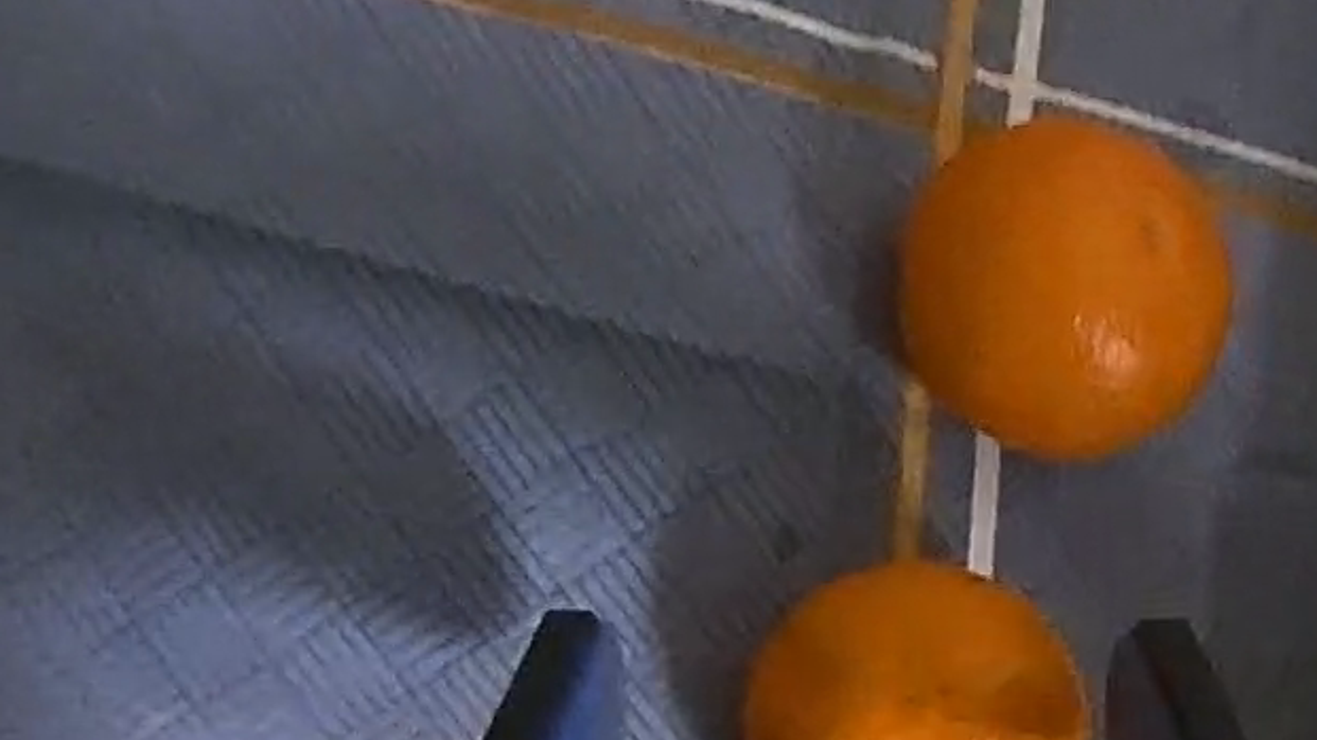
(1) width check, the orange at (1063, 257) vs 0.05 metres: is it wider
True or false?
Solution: false
